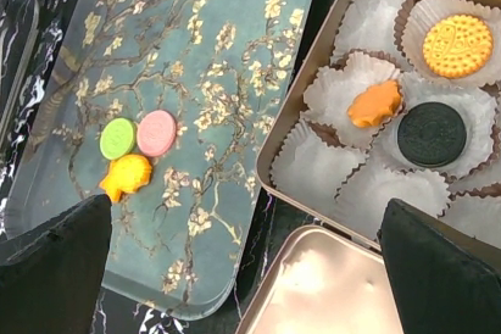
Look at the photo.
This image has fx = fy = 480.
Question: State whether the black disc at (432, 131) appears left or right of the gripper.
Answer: Right.

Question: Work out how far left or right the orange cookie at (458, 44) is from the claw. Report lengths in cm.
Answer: 15.6 centimeters to the right.

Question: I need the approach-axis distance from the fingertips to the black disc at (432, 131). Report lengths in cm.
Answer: 14.3 centimeters.

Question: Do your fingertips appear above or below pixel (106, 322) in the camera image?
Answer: Above.

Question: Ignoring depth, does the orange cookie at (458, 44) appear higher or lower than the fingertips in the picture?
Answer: Higher.

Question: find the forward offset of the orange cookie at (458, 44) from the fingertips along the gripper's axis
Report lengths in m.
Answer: 0.195 meters.

